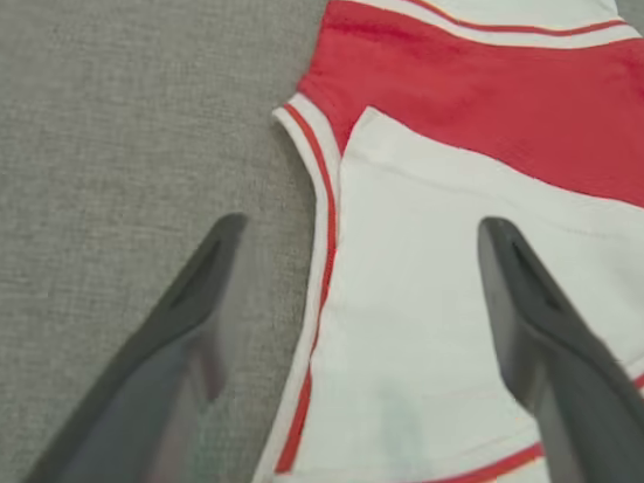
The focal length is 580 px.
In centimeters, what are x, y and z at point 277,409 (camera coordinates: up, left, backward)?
(-4.5, 1.1, -15.5)

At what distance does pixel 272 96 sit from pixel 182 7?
0.053m

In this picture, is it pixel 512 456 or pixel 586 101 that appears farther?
pixel 586 101

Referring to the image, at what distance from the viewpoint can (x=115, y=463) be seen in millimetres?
66

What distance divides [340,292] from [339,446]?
4.3 cm

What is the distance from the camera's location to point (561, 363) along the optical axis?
7.3cm

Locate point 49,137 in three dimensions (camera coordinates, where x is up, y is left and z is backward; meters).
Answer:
(0.033, 0.084, -0.177)

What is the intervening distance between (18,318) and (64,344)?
0.046 ft

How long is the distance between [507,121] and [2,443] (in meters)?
0.201

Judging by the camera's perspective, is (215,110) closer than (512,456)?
No

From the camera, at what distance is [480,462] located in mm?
153

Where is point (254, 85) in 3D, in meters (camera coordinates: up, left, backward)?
(0.058, 0.025, -0.206)

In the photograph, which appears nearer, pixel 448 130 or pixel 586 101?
pixel 448 130

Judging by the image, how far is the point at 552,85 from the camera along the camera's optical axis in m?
0.245

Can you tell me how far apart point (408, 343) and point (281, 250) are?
0.048m

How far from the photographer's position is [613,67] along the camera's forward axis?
259 millimetres

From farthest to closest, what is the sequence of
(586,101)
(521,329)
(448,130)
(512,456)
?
(586,101) → (448,130) → (512,456) → (521,329)

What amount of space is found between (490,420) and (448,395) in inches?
0.52

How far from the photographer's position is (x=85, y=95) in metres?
0.187

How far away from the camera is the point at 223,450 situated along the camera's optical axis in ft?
0.494

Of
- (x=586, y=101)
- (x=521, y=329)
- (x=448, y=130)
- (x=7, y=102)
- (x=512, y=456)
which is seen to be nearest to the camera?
(x=521, y=329)

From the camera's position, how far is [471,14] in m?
0.253

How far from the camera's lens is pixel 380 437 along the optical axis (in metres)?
0.154
